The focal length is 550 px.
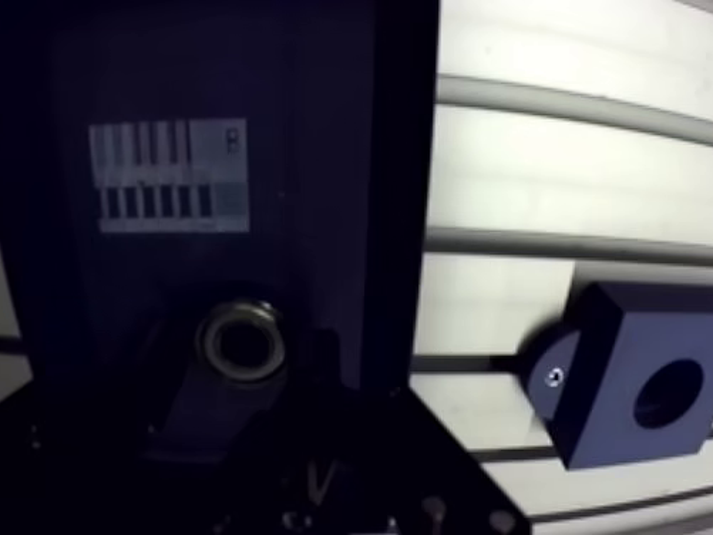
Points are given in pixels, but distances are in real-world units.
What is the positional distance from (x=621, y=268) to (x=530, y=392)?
5.9 cm

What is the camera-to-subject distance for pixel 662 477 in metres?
0.25

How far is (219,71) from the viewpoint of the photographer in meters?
0.15

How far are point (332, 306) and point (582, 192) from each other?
0.10 meters

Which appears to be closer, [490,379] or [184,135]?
[184,135]

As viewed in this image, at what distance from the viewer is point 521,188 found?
17.5 centimetres

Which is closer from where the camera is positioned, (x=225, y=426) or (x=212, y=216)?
(x=212, y=216)

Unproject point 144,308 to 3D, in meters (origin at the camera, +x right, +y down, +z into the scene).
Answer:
(-0.072, 0.014, 0.176)

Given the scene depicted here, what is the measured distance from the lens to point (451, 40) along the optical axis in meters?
0.15

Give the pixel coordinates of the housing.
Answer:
(646, 379)

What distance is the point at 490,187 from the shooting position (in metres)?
0.17

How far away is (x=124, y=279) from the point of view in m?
0.17

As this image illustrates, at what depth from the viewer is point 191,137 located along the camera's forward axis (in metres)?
0.15

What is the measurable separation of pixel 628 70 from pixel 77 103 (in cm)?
17.7

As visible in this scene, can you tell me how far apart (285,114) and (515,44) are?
0.244ft

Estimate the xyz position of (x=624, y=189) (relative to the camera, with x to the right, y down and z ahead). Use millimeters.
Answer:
(96, -28, 177)

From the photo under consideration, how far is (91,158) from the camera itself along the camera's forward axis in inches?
6.02

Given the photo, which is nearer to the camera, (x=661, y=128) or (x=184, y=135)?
(x=184, y=135)
